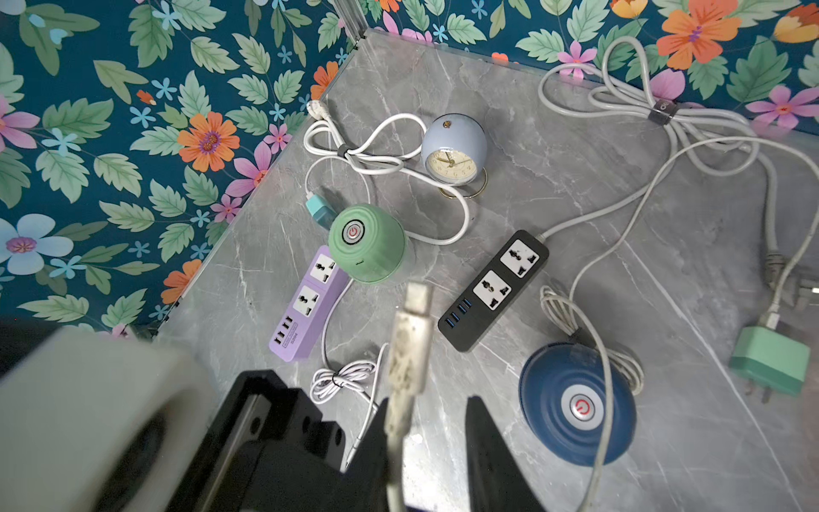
Is the alarm clock at column 453, row 146's width bigger than 40 mm?
yes
What depth does the camera see the mint green grinder at column 371, row 249 at (millimeters)? No need to be exact. Tell me briefly.
Looks like 320 mm.
